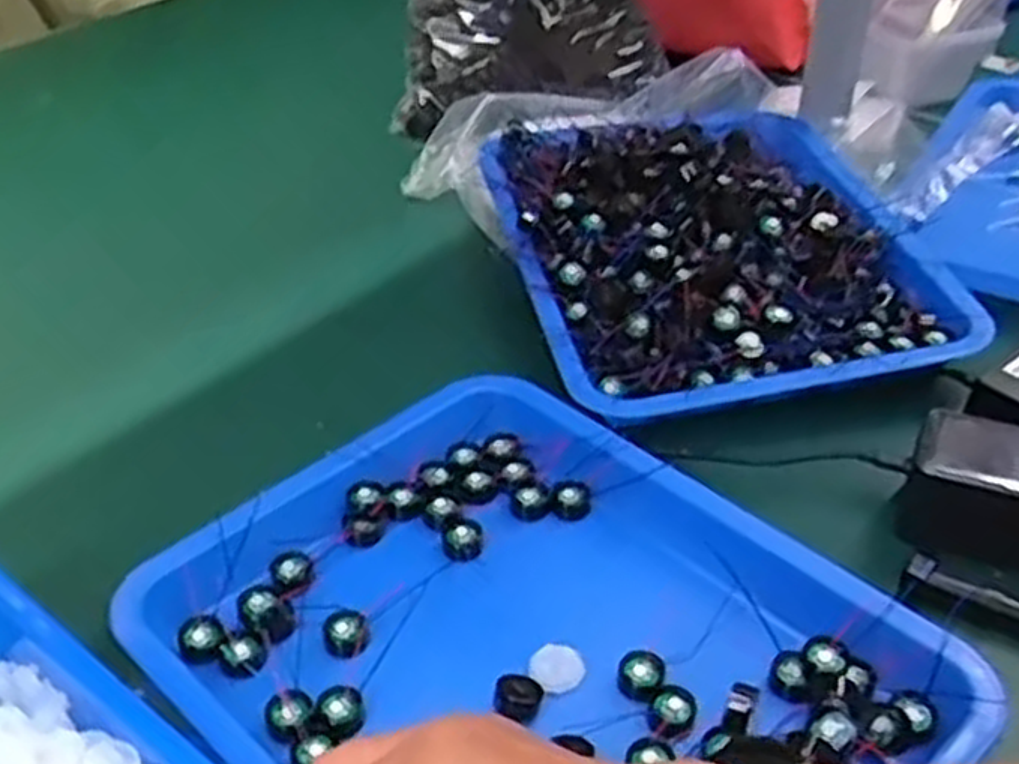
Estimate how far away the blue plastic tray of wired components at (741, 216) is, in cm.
73.0
